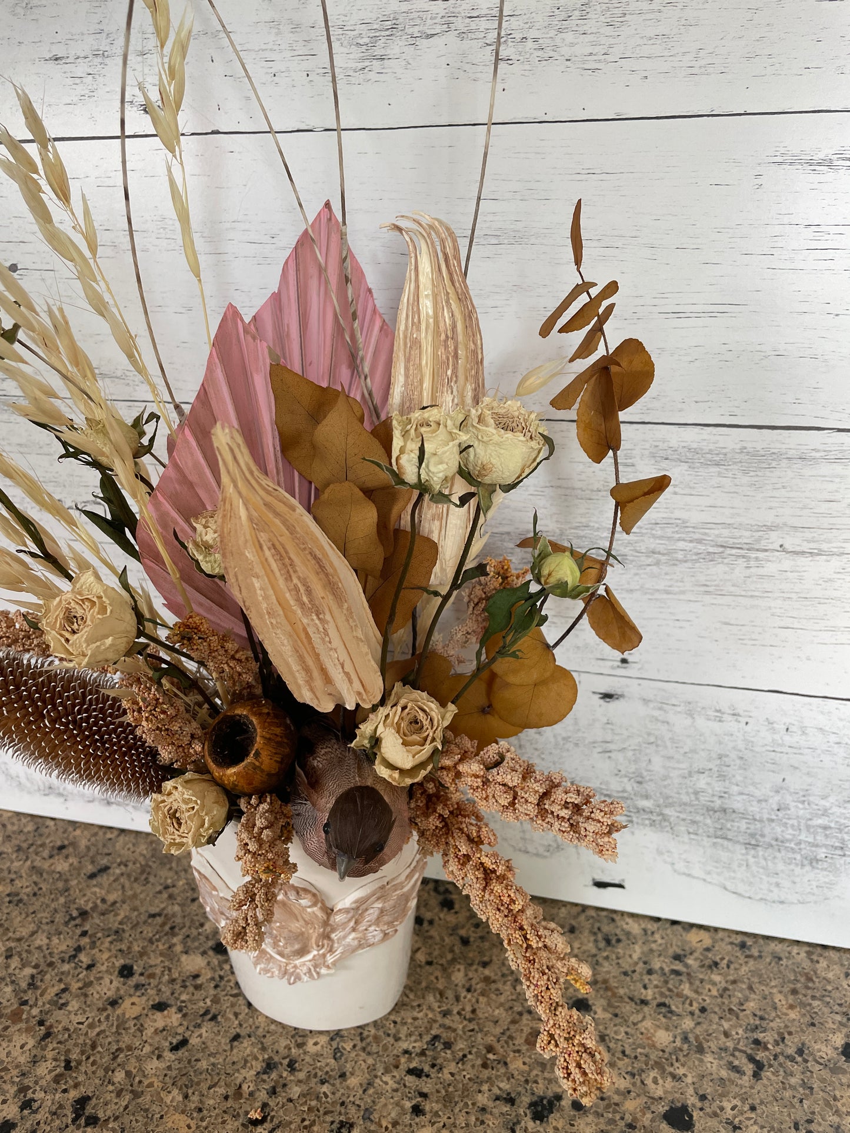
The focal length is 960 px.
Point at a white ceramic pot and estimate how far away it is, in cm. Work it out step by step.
Location: (321, 936)
Edge pixels: (200, 895), (407, 965)
Size in pixels = sqrt((407 - 200)**2 + (965 - 895)**2) = 219 px
Actual size ~ 11.4 cm
Depth = focal length * actual size / size in pixels = 960 * 11.4 / 219 = 50.0 cm
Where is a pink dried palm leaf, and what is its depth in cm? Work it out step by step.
Location: (254, 403)
Edge pixels: (162, 594), (339, 227)
Size in pixels = sqrt((339 - 162)**2 + (594 - 227)**2) = 407 px
Actual size ~ 20.6 cm
Depth = focal length * actual size / size in pixels = 960 * 20.6 / 407 = 48.6 cm
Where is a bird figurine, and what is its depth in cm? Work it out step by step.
Location: (345, 806)
Edge pixels: (305, 729), (377, 870)
Size in pixels = sqrt((377 - 305)**2 + (870 - 729)**2) = 158 px
Actual size ~ 7.3 cm
Depth = focal length * actual size / size in pixels = 960 * 7.3 / 158 = 44.4 cm
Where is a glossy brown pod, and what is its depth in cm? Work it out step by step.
Location: (250, 747)
Edge pixels: (227, 789), (275, 705)
Size in pixels = sqrt((275 - 227)**2 + (789 - 705)**2) = 97 px
Actual size ~ 4.3 cm
Depth = focal length * actual size / size in pixels = 960 * 4.3 / 97 = 42.6 cm
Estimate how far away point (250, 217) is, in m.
0.537
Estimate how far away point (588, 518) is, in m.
0.563
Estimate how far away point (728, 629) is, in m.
0.572
